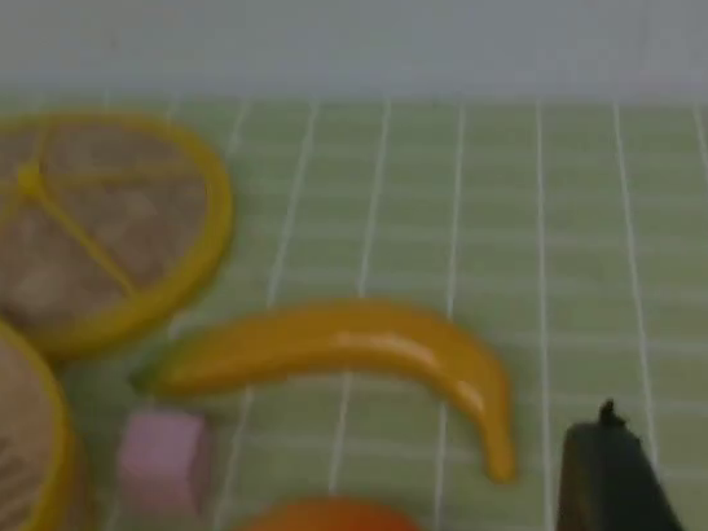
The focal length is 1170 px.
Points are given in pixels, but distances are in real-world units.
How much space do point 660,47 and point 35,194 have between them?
1.228 ft

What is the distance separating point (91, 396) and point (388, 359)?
0.478 ft

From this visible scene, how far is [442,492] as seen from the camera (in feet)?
1.704

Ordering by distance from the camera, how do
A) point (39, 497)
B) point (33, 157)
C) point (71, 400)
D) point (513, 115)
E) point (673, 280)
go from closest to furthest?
1. point (39, 497)
2. point (71, 400)
3. point (673, 280)
4. point (33, 157)
5. point (513, 115)

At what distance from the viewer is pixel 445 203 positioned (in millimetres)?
660

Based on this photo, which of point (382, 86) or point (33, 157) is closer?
point (33, 157)

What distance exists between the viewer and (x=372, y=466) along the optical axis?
1.737 ft

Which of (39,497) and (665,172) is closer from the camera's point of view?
(39,497)

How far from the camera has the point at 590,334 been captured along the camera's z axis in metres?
0.585

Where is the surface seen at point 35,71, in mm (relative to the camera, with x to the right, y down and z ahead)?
(-211, -128, 761)

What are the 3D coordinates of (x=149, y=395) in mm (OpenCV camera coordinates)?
(-98, 63, 560)

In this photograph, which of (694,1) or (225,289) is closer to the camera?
(225,289)

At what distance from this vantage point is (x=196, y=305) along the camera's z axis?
1.990 ft

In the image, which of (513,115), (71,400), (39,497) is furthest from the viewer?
(513,115)

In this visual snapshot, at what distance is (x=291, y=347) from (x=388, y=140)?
0.195 m

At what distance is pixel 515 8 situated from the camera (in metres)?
0.697

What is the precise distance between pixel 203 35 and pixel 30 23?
113mm

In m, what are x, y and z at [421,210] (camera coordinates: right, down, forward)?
(0.037, -0.031, 0.657)

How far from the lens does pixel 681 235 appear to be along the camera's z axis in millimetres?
635

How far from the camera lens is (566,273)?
616 millimetres

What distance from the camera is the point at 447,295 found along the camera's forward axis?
23.86 inches

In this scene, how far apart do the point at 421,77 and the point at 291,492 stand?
1.032 feet

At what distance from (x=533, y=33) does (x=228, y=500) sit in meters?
0.349
